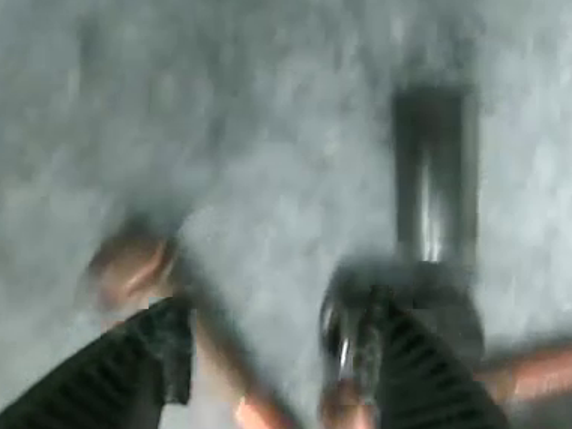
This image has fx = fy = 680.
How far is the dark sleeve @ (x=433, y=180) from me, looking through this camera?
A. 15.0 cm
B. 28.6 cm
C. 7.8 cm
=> A.
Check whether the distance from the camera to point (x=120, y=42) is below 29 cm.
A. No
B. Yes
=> B.
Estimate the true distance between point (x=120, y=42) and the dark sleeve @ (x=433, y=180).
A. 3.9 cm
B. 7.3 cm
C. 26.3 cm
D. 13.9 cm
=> B.
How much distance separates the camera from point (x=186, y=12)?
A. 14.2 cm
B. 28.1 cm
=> A.
